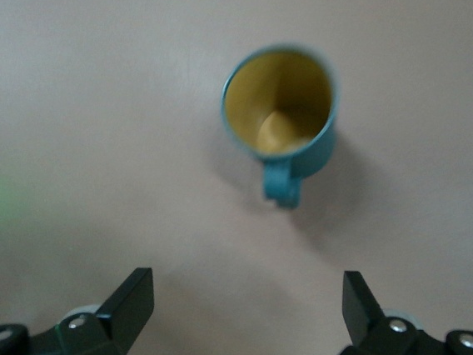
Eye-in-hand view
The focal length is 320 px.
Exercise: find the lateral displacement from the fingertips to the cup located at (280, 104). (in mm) right: 21 millimetres
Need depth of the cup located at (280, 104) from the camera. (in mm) 313 millimetres
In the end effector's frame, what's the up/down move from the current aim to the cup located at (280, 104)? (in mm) up: 108 millimetres
